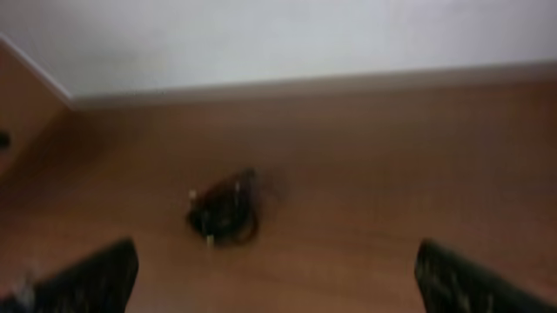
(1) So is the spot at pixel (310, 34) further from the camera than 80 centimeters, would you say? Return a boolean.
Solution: False
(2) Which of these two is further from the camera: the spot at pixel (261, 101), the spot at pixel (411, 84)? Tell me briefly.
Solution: It would be the spot at pixel (261, 101).
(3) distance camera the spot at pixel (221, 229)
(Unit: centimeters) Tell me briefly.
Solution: It's roughly 50.0 centimeters from the lens.
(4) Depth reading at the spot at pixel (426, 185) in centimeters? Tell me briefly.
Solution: I'd estimate 48.2 centimeters.
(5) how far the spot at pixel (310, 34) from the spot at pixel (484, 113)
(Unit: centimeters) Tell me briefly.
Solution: About 37.9 centimeters.
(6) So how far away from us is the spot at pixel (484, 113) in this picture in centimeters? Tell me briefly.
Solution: The depth is 54.9 centimeters.
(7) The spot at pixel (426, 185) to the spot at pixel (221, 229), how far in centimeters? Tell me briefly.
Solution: Somewhere around 36.4 centimeters.
